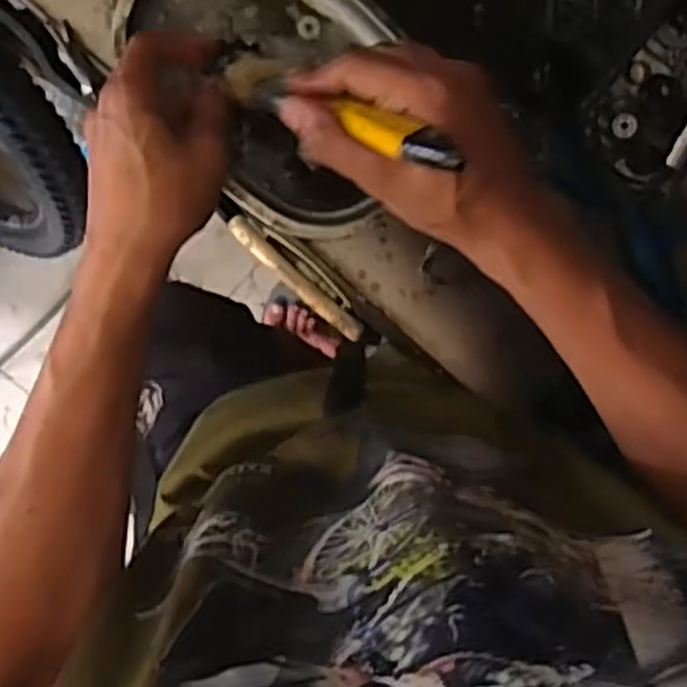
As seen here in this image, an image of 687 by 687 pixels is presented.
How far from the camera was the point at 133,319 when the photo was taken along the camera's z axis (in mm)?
403

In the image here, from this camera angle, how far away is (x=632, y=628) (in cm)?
25.4

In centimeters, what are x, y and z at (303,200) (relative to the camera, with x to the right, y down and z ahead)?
(-3.2, -12.7, 67.1)

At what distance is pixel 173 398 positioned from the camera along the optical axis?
69.0cm

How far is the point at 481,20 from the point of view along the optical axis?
52.5 cm

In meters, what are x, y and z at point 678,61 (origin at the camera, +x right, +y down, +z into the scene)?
(0.243, -0.206, 0.540)

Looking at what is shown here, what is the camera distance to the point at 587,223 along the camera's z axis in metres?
0.553

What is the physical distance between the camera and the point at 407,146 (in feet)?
1.167

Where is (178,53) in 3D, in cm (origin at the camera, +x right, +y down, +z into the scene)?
(-9.3, -16.7, 43.8)

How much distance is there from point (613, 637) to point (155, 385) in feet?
1.686

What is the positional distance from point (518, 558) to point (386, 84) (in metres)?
0.218

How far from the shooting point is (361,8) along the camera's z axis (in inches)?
19.57

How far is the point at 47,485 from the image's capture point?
39.2 cm

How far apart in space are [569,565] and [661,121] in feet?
1.199

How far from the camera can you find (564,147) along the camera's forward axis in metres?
0.536
